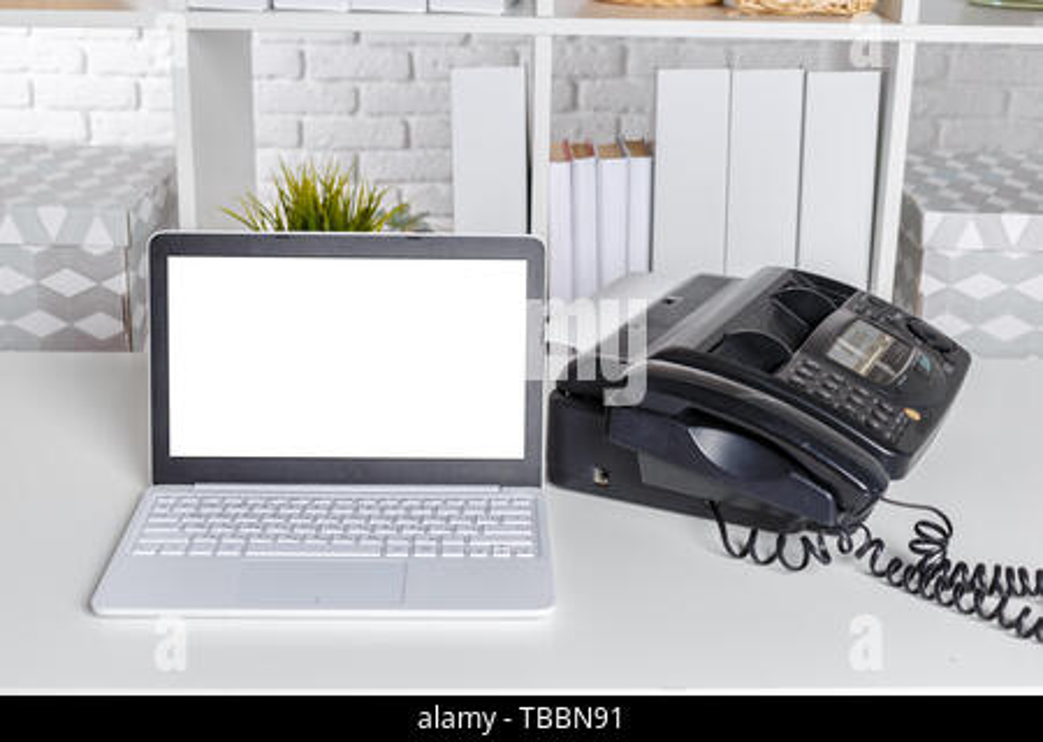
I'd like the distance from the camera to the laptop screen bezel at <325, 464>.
The depth is 153.6 centimetres.
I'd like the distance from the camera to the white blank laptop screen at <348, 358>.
The depth is 154.2 centimetres.
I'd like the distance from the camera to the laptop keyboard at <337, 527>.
The depth is 147.6 centimetres.
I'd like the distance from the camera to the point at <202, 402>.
The depth is 153.8 centimetres.
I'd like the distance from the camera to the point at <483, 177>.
The depth is 195.8 centimetres.
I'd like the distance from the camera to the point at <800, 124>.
The depth is 196.1 centimetres.
